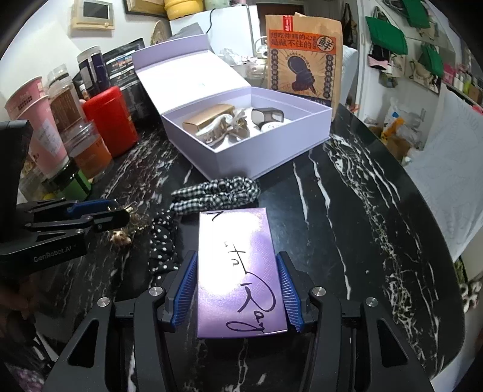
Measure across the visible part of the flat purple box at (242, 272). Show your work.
True size ≈ 4.8 cm
Opposite edges: (197, 275), (278, 271)
Size in the image = √((278 − 197)² + (275 − 271)²) = 81 px
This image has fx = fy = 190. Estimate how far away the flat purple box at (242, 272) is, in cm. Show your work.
Depth = focal length × true size / size in the image = 190 × 4.8 / 81 = 11.3 cm
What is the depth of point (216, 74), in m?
0.360
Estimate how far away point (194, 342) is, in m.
0.115
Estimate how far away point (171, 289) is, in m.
0.078
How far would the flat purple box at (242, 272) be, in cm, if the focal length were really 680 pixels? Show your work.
Depth = focal length × true size / size in the image = 680 × 4.8 / 81 = 40.3 cm
